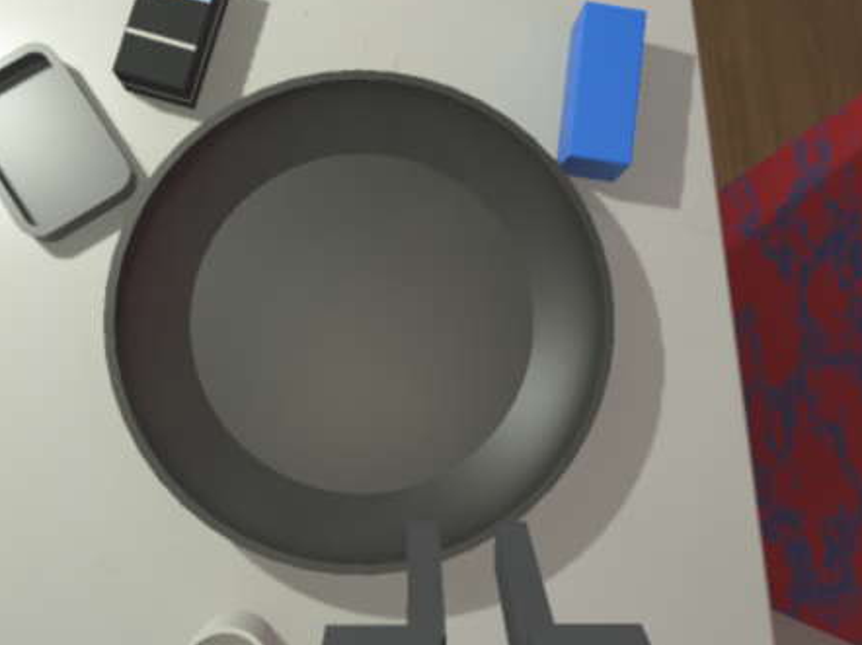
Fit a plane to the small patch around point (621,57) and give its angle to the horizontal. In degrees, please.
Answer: 0 degrees
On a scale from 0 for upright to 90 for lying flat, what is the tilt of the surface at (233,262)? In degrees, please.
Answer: 90 degrees
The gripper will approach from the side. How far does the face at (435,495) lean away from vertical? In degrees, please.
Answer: 59 degrees
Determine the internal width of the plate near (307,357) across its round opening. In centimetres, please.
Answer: 19.7 cm
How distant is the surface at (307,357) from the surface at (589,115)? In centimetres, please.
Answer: 15.6 cm
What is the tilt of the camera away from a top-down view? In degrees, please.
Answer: 8 degrees
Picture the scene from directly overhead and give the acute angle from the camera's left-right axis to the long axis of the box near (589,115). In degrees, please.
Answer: 83 degrees
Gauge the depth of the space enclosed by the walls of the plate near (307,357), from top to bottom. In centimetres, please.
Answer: 2.0 cm
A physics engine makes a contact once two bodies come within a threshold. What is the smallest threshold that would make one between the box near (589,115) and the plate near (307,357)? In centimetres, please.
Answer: 0.5 cm
